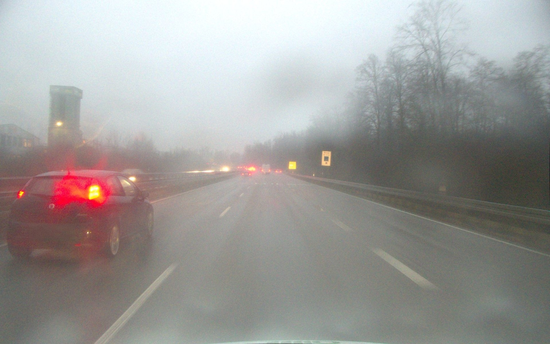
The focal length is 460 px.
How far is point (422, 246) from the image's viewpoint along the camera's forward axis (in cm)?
998

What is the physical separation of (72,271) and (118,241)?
226 cm

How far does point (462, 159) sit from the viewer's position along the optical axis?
23.8 m

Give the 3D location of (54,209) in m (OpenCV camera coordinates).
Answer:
(-2.98, 0.50, 6.12)

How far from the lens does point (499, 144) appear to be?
20279mm

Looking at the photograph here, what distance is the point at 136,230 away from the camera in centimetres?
883

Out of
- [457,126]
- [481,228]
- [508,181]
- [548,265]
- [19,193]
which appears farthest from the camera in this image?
[457,126]

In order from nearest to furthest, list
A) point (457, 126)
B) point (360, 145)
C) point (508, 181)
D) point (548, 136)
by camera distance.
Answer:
point (548, 136)
point (508, 181)
point (457, 126)
point (360, 145)

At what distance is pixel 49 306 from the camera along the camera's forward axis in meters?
5.19

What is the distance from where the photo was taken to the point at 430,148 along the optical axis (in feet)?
96.3

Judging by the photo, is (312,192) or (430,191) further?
(312,192)

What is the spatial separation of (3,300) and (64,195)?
1398mm

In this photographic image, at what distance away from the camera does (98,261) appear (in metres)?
6.99

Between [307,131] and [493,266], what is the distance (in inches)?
2152

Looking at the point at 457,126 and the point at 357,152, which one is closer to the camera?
the point at 457,126

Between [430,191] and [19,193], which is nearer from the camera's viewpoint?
[19,193]

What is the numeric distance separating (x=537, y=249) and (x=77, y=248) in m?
8.90

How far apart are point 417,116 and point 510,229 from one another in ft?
63.6

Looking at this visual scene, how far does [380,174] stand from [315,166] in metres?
22.9

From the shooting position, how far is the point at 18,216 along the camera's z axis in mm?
5897

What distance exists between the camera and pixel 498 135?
20675 millimetres

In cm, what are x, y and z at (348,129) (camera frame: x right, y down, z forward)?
(921, -500, 6147)

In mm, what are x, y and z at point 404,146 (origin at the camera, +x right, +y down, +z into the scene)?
(9443, -1653, 34989)
